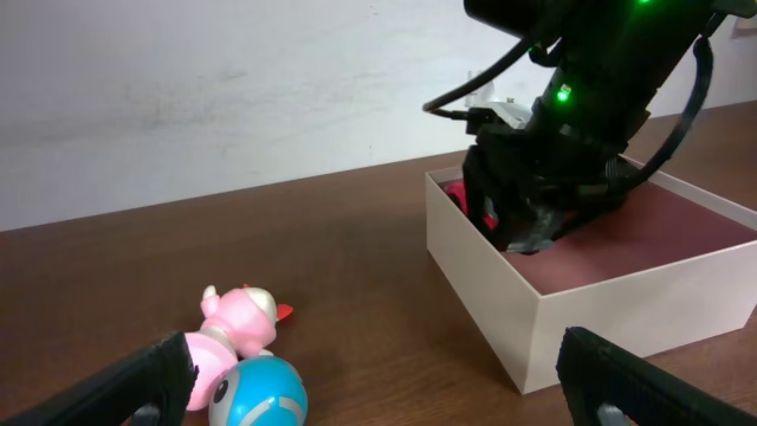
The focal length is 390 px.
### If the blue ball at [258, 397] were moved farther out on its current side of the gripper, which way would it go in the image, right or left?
Left

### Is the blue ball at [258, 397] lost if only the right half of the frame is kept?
Yes

